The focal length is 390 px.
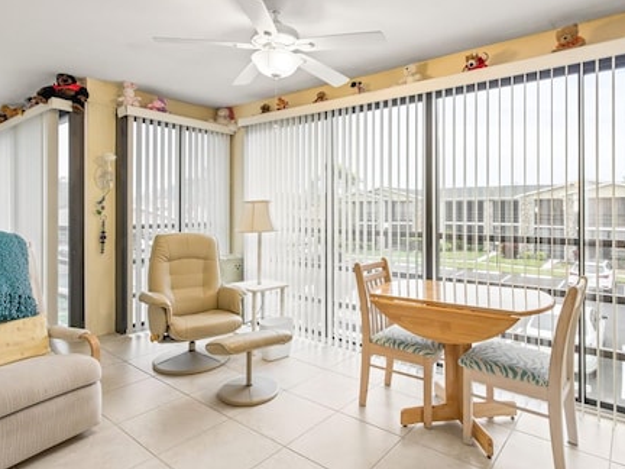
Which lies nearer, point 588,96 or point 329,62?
point 588,96

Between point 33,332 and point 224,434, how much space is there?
4.13 feet

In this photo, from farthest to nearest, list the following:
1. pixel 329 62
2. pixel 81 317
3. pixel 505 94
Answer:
pixel 81 317, pixel 329 62, pixel 505 94

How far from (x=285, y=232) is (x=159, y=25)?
2186 mm

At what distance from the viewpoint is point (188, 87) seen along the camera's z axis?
4.10m

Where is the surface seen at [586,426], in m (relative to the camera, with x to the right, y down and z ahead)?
(1.64, 1.14, 2.29)

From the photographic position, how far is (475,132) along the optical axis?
9.20ft

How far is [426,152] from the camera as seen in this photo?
10.2ft

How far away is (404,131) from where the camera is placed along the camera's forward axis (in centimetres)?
322

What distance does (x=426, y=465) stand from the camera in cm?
201

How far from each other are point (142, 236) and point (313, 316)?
1.93 metres

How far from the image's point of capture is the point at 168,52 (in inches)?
126

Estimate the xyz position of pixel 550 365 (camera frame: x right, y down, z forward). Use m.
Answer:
(1.16, 0.63, 1.86)

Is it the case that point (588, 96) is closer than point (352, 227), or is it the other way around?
point (588, 96)

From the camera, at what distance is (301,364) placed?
3349 mm

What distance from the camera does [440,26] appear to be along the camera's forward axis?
8.45 ft

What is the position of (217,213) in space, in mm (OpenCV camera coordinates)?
(-1103, -263, 4785)

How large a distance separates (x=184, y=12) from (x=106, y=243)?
8.26 ft

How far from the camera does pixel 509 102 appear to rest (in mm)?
2620

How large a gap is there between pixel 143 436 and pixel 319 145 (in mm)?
2672

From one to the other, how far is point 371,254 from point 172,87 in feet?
8.70

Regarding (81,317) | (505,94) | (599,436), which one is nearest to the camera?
(599,436)
